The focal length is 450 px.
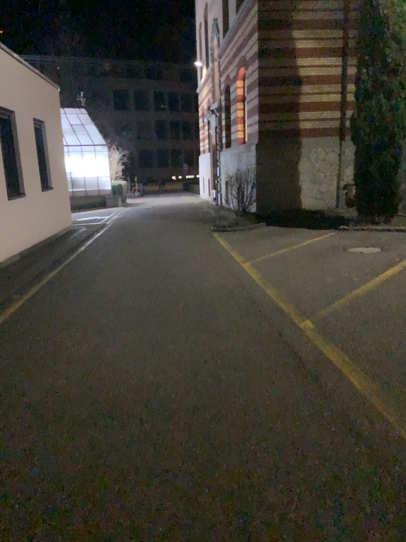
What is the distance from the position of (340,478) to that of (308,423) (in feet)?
1.64

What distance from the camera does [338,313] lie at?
4613mm

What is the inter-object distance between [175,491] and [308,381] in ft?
4.63

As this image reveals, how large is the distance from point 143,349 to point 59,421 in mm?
1236

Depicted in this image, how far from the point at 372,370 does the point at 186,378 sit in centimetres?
139

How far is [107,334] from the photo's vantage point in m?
4.44

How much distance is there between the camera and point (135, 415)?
9.55ft

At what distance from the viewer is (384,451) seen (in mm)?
2385

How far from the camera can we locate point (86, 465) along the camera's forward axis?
7.92 feet

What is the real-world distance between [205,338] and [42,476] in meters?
2.08

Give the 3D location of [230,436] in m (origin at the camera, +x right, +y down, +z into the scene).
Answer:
(0.17, 1.00, 2.61)

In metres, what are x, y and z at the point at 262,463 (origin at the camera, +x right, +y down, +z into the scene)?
(0.32, 1.04, 2.35)

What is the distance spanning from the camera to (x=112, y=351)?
400 centimetres

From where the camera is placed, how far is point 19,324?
4930 millimetres

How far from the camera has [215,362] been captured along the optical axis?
3668 mm

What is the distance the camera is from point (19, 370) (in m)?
3.71

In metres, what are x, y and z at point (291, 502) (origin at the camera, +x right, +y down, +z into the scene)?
(0.41, 1.09, 2.06)

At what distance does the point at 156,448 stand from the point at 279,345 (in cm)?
172
